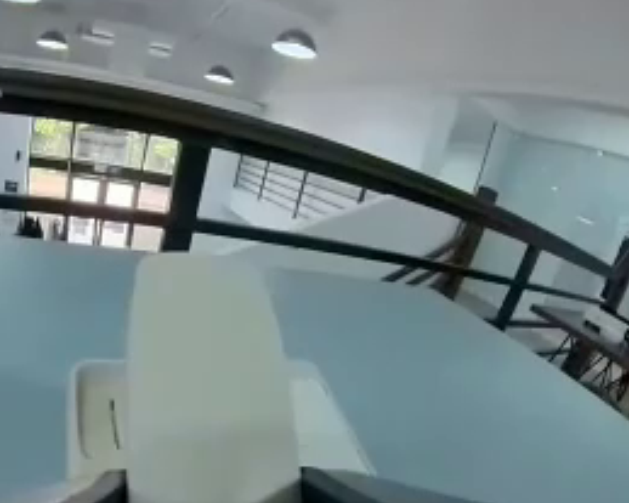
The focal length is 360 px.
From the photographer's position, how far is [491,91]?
3.430 m

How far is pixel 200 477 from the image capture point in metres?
0.077

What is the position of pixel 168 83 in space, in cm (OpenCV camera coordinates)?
(-243.9, -306.8, 592.5)

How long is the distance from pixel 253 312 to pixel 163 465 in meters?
0.049

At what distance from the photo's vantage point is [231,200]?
7.241m

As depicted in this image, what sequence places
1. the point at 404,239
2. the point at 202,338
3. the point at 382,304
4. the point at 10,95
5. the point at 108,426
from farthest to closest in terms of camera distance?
the point at 404,239, the point at 382,304, the point at 10,95, the point at 108,426, the point at 202,338

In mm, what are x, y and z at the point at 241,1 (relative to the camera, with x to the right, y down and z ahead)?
(-860, -3652, 4781)

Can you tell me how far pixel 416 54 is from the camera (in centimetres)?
414.2

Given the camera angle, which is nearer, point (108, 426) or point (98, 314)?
point (108, 426)

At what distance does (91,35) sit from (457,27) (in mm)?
5090

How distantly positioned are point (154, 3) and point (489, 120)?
4914mm

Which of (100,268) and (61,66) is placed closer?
(100,268)

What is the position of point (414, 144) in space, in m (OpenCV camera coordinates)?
(1.178, -1.238, 4.355)

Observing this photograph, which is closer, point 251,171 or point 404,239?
point 404,239

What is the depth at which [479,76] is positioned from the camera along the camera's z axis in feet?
11.562

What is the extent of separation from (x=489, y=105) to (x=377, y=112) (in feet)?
4.544

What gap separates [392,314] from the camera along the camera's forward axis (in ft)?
2.236

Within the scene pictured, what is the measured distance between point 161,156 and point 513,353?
6.925m

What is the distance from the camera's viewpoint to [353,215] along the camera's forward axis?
9.049ft

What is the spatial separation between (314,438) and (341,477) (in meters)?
0.120

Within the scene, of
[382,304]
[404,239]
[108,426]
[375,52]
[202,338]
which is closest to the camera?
[202,338]

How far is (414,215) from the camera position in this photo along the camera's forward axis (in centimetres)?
316.0

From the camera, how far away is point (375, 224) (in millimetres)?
2896
